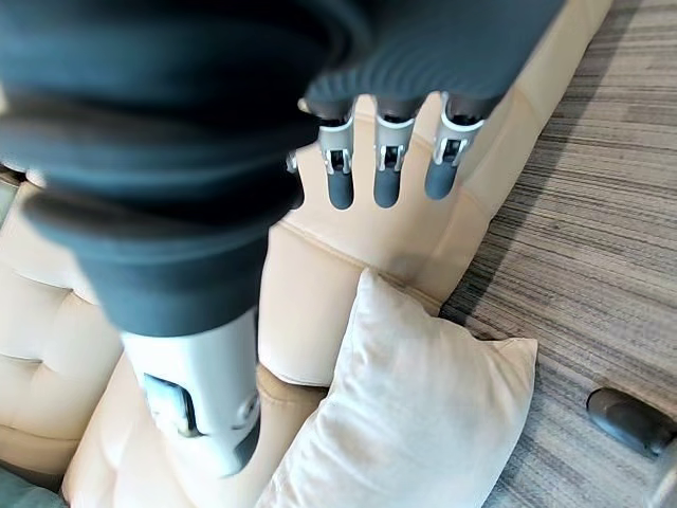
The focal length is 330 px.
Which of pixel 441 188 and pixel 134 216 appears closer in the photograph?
pixel 134 216

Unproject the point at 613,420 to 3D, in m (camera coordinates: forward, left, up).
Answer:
(0.486, -0.424, -0.224)

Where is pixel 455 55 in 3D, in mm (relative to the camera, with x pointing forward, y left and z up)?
(65, -26, 41)

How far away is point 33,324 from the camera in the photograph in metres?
0.818

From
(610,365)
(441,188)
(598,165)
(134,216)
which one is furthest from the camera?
(598,165)

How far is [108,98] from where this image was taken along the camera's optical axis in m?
0.042

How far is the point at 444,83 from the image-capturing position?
0.073 metres

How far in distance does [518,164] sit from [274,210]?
2.215ft

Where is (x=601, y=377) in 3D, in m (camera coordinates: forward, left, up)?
(0.523, -0.435, -0.172)

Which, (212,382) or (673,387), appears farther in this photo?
(673,387)

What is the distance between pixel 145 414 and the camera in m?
0.671

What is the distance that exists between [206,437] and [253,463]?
0.453 metres

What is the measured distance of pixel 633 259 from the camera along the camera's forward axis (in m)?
0.541

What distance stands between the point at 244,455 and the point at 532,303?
66.3 centimetres

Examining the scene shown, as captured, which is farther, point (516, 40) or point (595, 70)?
point (595, 70)

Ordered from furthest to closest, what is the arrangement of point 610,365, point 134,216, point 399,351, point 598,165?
1. point 598,165
2. point 610,365
3. point 399,351
4. point 134,216

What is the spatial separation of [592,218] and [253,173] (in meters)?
0.733

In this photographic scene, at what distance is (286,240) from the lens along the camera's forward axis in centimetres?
51.2

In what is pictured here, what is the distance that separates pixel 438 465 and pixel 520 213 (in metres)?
0.501

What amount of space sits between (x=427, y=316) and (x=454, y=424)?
5.63 inches

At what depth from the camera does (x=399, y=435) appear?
40.8 centimetres

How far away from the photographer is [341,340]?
0.457 meters

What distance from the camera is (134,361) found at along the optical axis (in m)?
0.066
